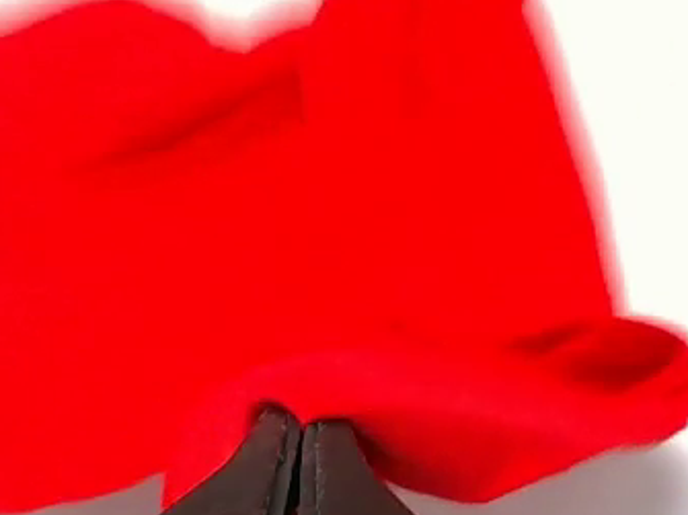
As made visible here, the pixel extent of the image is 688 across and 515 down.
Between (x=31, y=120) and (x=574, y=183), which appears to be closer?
(x=574, y=183)

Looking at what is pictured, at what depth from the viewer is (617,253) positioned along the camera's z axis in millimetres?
390

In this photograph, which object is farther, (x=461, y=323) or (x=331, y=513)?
(x=461, y=323)

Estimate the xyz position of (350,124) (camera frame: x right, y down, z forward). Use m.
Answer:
(0.003, -0.072, 0.445)

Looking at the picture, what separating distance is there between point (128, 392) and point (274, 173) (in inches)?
5.68

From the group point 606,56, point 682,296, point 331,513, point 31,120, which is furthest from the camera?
point 31,120

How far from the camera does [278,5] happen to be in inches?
20.60

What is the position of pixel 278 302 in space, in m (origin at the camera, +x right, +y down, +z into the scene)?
(-0.035, 0.024, 0.426)

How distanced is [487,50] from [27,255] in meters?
0.28

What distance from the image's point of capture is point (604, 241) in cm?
39.4

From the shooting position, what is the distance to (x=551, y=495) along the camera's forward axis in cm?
36.0

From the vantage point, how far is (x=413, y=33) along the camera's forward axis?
1.484ft

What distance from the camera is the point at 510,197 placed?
15.86 inches

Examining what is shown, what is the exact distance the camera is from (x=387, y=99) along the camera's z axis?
0.44 meters

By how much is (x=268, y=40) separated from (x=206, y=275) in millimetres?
149

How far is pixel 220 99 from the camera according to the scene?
477 mm

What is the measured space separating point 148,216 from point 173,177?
27 mm

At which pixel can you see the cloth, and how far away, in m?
[321,275], 0.424 m
